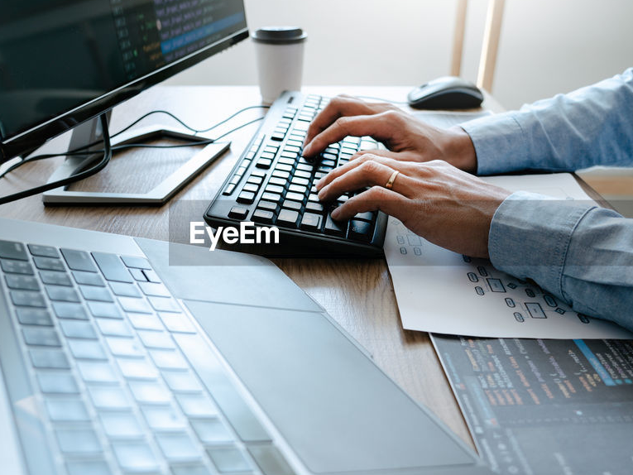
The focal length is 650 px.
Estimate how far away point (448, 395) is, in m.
0.428
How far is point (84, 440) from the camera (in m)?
0.320
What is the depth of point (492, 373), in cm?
44.4
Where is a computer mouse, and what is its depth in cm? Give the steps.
Pixel: (445, 95)
Edge pixels: (408, 96), (481, 93)
Size in pixels = sqrt((481 - 408)^2 + (96 - 93)^2) = 73 px
Real size ≈ 10.8 cm
Depth = focal length * real size / size in pixels = 650 * 10.8 / 73 = 96.2 cm
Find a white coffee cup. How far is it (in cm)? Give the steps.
Pixel: (279, 59)
Edge pixels: (270, 103), (281, 26)
Size in pixels = sqrt((281 - 270)^2 + (103 - 26)^2) = 78 px
Real size ≈ 11.5 cm
Depth = focal length * real size / size in pixels = 650 * 11.5 / 78 = 95.8 cm
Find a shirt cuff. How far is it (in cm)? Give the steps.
Pixel: (534, 237)
Edge pixels: (529, 277), (540, 194)
Size in pixels = sqrt((540 - 529)^2 + (277 - 194)^2) = 84 px
Real size ≈ 6.8 cm
Depth = focal length * real size / size in pixels = 650 * 6.8 / 84 = 52.6 cm
